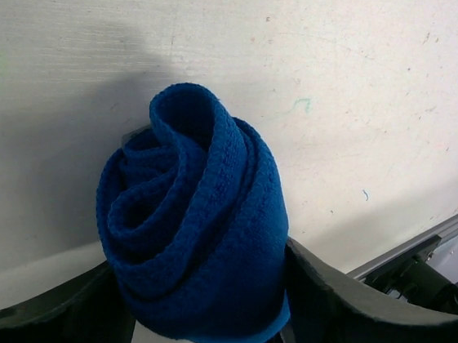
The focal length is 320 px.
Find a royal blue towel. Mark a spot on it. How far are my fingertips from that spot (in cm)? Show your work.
Where the fingertips would meet: pixel (215, 243), depth ≈ 14.8 cm
Royal blue towel: pixel (192, 220), depth ≈ 9.1 cm
Forward = object depth - fingertip depth = 9.1 - 14.8 = -5.7 cm
Right of the fingertips ≈ -0.4 cm
Down from the fingertips ≈ -1.6 cm
Distance = √(forward² + right² + down²) = √((-5.7)² + (-0.4)² + (-1.6)²) = 5.9 cm
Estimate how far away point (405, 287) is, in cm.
47.8
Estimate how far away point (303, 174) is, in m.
0.21
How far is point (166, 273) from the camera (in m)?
0.09
